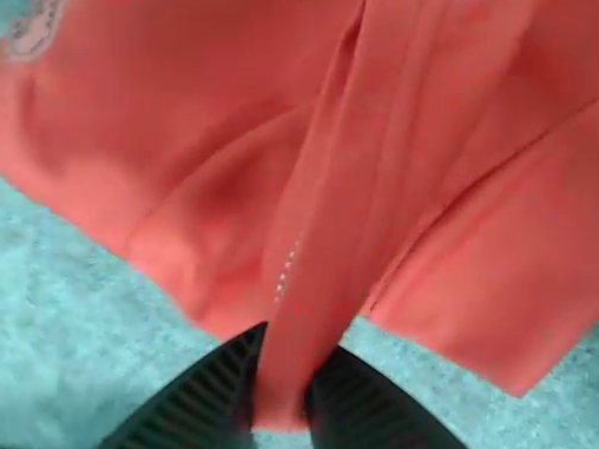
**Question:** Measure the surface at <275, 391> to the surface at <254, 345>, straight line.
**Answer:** 0.01 m

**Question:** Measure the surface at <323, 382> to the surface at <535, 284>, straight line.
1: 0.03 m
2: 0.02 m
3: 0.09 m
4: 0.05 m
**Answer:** 3

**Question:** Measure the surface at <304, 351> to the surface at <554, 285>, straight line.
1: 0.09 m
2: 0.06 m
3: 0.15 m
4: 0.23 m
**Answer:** 1

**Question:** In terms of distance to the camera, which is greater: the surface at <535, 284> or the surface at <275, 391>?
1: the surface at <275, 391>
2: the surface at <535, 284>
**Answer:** 2

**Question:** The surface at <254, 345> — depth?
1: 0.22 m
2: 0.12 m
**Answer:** 2

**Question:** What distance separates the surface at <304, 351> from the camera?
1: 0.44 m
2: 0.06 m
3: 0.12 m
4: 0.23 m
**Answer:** 3

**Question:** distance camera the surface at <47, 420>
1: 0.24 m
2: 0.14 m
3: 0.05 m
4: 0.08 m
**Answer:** 1

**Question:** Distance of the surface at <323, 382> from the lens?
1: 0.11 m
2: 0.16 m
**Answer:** 1

